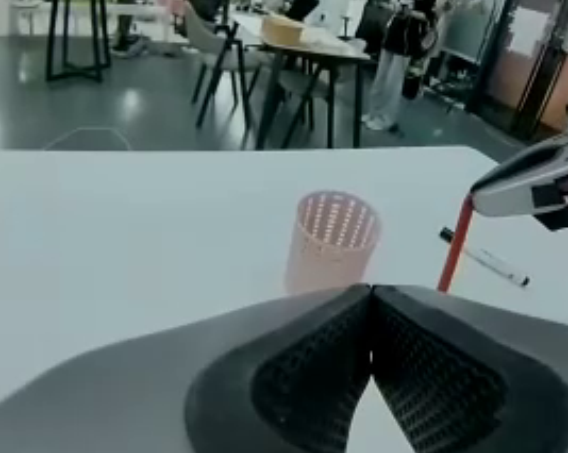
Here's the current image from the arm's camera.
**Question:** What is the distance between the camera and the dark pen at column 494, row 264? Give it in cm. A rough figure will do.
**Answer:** 41

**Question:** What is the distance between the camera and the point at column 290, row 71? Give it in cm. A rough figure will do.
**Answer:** 209

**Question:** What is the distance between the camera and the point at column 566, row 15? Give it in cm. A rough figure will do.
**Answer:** 201

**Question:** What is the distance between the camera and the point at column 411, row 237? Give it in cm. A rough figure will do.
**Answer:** 45

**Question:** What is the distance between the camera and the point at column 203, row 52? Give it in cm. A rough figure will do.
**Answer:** 187

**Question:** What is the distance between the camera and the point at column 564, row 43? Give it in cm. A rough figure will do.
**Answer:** 215

